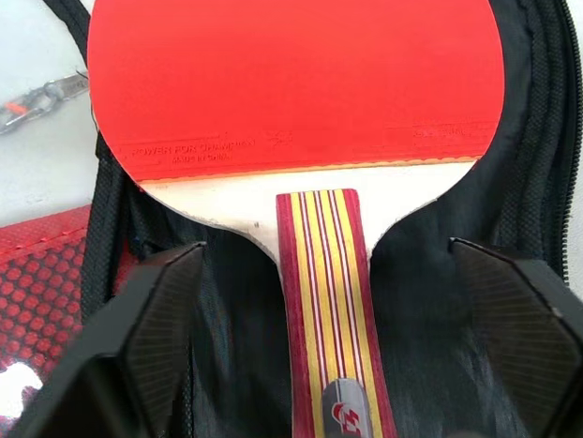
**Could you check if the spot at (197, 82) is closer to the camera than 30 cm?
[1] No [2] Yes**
[2]

